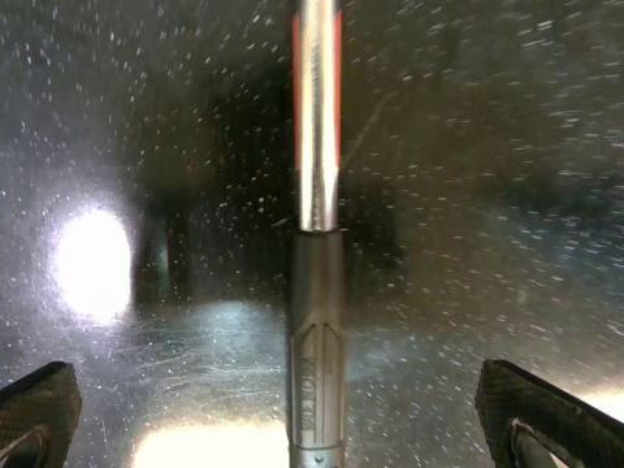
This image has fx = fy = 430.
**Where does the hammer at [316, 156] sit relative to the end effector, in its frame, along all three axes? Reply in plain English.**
0.9 centimeters right, 4.0 centimeters up and 3.6 centimeters forward to reach the hammer at [316, 156].

